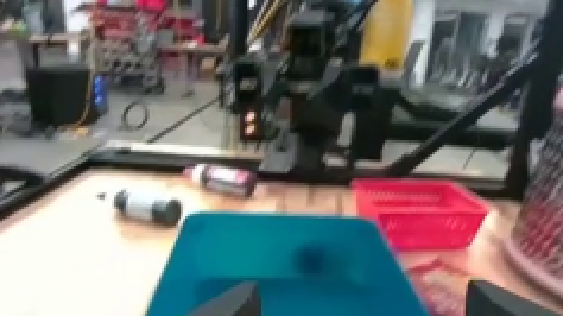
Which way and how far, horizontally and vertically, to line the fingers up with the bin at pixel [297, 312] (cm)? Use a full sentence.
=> Pointing the fingers straight at the bin at pixel [297, 312] calls for a shift of 3.8cm left and 16.3cm down.
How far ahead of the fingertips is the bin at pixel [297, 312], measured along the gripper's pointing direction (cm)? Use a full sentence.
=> Measured along the approach axis, the fingertips are short of the bin at pixel [297, 312] by 25.4cm.
